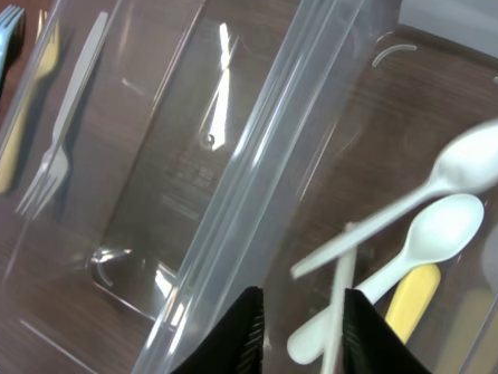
To push the white spoon located at x=482, y=154 off the nearer of the photo's left and right edges, which side of it do I poke, left or right?
A) left
B) right
Answer: A
The white spoon located at x=482, y=154 should sit in the middle of the final image. Trimming is not allowed, only adding canvas: which side, left or right?
A) left
B) right
Answer: B
